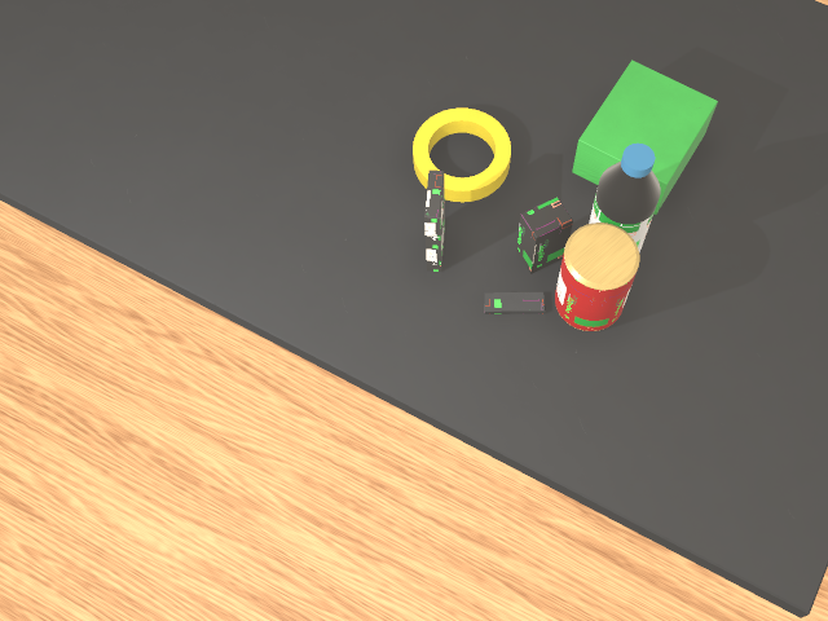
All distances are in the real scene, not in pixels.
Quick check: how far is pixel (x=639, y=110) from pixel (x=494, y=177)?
6.9 in
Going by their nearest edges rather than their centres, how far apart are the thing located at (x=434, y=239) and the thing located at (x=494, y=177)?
1.4 in
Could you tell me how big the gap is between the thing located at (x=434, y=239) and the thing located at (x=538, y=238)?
3.1 in
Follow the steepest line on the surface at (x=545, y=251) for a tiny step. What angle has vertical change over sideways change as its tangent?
90 deg
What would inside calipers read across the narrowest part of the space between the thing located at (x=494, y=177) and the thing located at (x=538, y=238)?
3.0 in
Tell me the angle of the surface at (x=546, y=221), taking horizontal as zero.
0 deg
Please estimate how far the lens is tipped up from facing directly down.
24 deg
